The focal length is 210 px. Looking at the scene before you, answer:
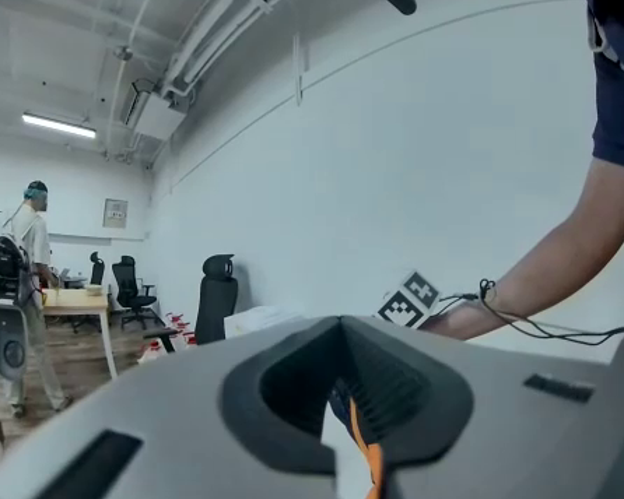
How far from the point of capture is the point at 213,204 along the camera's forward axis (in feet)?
5.843

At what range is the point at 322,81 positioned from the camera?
3.210 feet

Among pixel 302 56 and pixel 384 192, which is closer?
pixel 384 192

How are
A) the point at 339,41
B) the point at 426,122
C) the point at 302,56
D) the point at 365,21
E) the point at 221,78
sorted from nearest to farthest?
the point at 426,122 → the point at 365,21 → the point at 339,41 → the point at 302,56 → the point at 221,78

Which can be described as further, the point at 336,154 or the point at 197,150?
the point at 197,150

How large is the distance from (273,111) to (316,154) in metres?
0.590

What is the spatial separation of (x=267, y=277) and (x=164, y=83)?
7.583ft

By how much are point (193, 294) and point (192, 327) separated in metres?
0.387

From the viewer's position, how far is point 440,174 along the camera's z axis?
64.8 cm

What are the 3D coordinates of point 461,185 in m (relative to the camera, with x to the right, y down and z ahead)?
(0.520, -0.214, 0.603)

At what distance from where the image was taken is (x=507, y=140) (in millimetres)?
476

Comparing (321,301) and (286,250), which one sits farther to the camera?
(286,250)

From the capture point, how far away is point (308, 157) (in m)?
1.052

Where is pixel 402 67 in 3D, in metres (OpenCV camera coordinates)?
(0.395, -0.819, 0.683)

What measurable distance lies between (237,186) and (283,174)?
1.712 feet

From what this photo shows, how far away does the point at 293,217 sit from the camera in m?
1.133

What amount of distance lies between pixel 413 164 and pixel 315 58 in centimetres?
107.4

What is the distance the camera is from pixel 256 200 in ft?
4.437

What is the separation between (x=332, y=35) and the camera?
0.953 meters

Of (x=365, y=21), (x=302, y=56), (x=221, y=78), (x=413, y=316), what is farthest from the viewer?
(x=221, y=78)

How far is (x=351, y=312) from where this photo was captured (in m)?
0.920

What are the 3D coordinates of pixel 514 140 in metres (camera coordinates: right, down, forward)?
(0.682, -0.349, 0.460)

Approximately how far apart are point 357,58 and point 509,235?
111.5 centimetres
